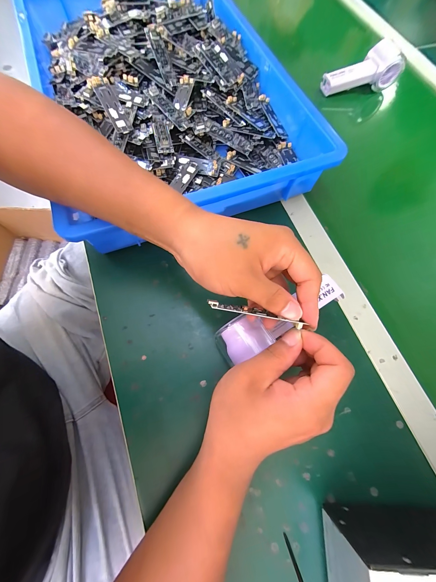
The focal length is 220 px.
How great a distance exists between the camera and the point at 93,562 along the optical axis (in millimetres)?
306

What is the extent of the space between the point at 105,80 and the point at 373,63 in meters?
0.491

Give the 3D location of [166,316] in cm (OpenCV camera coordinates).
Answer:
(-6.7, 3.3, 28.5)

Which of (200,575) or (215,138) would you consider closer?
(200,575)

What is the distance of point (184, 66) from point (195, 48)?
4.3cm

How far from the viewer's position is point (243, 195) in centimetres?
28.1

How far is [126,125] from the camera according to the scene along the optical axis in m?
0.320

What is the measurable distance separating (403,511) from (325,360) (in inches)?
7.80

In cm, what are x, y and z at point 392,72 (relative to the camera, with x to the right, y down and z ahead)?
(33.9, -42.2, 43.0)

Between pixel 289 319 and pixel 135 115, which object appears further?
pixel 135 115

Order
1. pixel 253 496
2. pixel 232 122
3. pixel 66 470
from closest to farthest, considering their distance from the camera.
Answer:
1. pixel 253 496
2. pixel 66 470
3. pixel 232 122

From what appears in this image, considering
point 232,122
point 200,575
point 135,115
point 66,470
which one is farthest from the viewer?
point 232,122

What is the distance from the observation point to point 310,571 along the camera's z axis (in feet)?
0.679

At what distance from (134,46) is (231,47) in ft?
0.533

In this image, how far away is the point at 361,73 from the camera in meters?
0.430

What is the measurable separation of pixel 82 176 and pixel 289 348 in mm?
226

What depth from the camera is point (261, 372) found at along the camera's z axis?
0.182 metres

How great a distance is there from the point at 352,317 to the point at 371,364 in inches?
2.35

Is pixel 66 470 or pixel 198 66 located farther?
pixel 198 66

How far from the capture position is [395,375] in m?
0.268

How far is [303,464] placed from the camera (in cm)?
23.6

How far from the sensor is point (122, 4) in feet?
1.349

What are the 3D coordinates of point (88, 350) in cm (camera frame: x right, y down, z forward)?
(-24.1, 11.1, 41.3)
